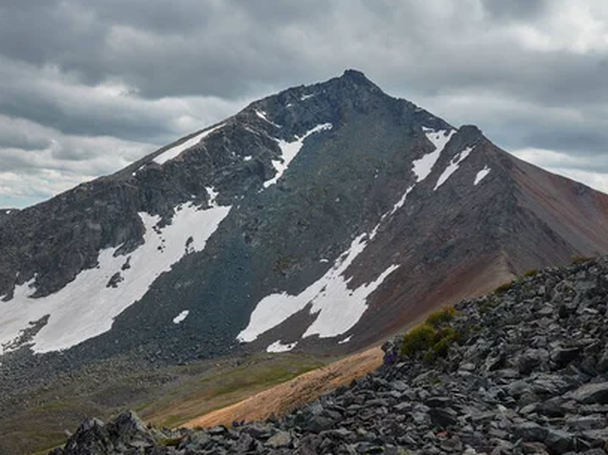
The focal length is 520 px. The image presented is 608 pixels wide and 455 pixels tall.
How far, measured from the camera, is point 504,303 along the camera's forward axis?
39.0 metres

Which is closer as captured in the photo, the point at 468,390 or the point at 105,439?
the point at 468,390

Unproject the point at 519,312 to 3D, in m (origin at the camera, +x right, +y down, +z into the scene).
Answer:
(14.53, 5.75, 33.88)

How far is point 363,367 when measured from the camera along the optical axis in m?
54.9

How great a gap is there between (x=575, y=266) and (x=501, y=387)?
26.7m

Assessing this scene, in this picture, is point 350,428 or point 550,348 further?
point 550,348

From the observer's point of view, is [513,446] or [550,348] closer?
[513,446]

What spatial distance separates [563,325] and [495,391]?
31.3 feet

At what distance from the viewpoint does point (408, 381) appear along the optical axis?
104ft

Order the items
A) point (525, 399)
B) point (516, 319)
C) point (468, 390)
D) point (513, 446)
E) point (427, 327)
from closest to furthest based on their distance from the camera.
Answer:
1. point (513, 446)
2. point (525, 399)
3. point (468, 390)
4. point (516, 319)
5. point (427, 327)

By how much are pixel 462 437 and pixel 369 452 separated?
9.11 ft

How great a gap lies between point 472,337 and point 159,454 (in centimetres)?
2101

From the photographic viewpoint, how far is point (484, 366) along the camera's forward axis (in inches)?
1022

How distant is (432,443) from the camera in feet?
49.1

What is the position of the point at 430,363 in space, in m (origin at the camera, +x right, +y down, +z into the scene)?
(8.66, 9.22, 34.59)

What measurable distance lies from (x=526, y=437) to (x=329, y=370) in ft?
167

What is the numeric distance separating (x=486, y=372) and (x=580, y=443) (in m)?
12.4

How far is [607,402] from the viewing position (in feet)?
53.3

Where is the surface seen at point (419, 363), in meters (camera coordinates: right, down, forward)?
(8.14, 9.55, 35.92)

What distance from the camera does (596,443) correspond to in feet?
40.5

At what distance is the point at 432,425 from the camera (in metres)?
17.0

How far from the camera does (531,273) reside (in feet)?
200

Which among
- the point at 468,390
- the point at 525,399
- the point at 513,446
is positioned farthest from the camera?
the point at 468,390
